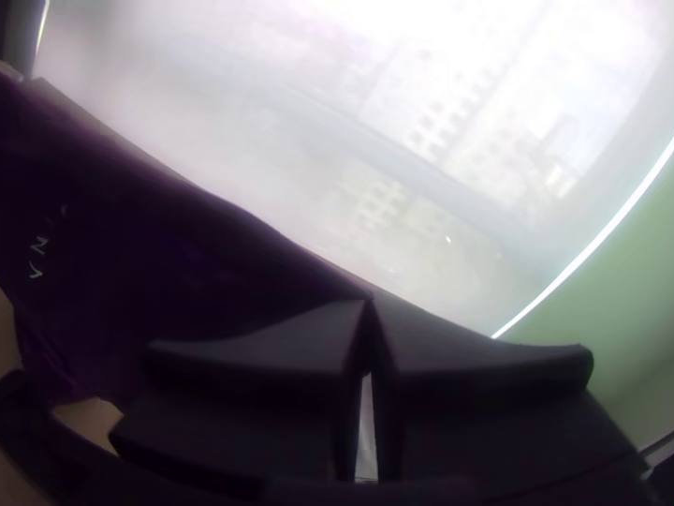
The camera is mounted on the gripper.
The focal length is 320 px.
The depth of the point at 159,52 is 608 mm.
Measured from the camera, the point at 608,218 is 573 mm away.
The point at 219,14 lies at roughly 534 mm from the camera.
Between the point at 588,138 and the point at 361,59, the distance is 515 mm.
